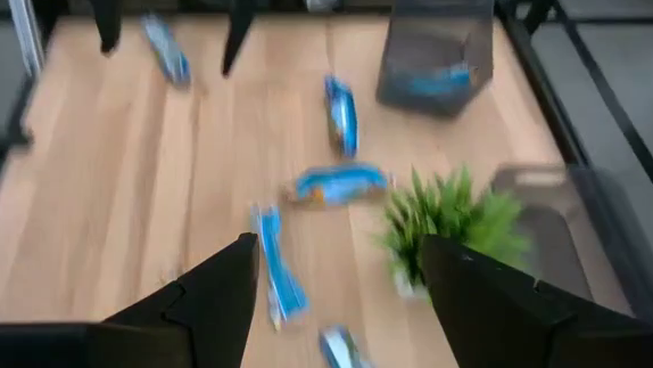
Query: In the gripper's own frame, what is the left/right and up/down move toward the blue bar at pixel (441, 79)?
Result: Right: 16.5 cm / up: 1.7 cm
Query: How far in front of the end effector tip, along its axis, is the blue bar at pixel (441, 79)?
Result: 40.4 cm
